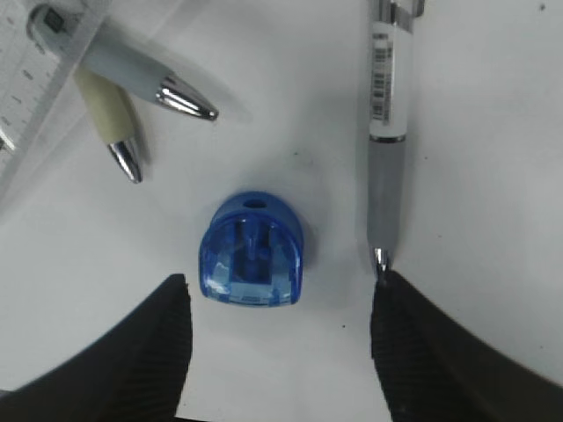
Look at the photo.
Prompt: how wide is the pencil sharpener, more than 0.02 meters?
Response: yes

